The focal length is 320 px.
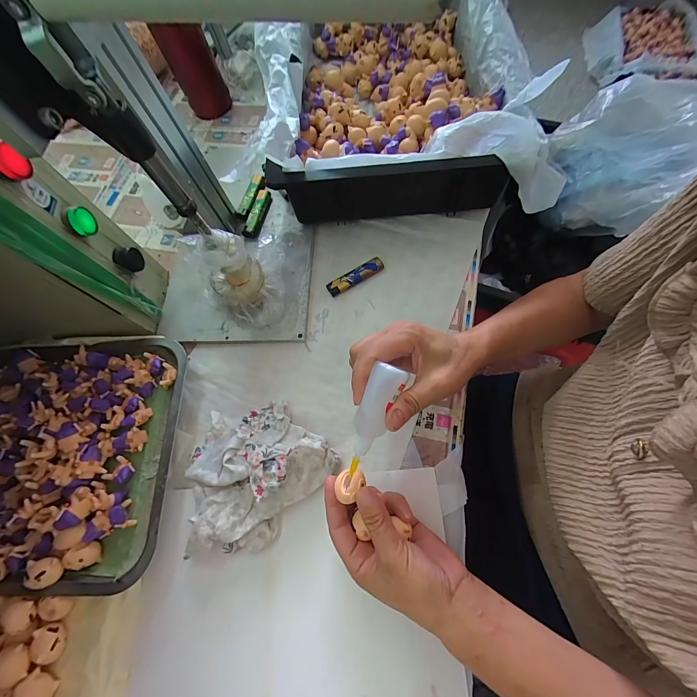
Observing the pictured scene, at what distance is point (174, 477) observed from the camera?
35.9 cm

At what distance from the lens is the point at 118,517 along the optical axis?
32.0 cm

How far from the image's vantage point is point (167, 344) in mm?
396

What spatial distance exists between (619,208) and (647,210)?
1.35 inches

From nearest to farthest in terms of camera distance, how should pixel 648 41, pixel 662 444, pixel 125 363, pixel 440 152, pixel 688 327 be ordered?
pixel 662 444
pixel 688 327
pixel 440 152
pixel 125 363
pixel 648 41

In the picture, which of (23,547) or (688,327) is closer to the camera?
(688,327)

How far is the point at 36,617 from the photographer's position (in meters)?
0.299

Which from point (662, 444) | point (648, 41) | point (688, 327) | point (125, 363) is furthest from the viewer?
point (648, 41)

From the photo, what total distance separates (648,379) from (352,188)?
34.2 cm

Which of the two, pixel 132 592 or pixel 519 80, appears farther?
pixel 519 80

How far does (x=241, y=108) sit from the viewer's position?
58.5 cm

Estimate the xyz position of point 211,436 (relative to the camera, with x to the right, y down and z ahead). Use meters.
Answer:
(-0.159, 0.101, 0.369)

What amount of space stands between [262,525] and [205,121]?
670 millimetres

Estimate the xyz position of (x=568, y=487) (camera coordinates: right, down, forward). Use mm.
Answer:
(214, 135, 310)

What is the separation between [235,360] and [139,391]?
11.4 cm

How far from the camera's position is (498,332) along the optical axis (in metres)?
0.316

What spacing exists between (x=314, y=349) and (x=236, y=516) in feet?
0.655

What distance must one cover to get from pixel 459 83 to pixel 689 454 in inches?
21.35

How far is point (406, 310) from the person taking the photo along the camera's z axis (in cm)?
40.7

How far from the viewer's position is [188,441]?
1.223 feet

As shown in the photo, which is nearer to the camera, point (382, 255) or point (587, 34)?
point (382, 255)

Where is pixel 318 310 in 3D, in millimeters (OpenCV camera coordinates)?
(-40, -50, 422)

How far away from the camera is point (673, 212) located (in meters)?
0.260
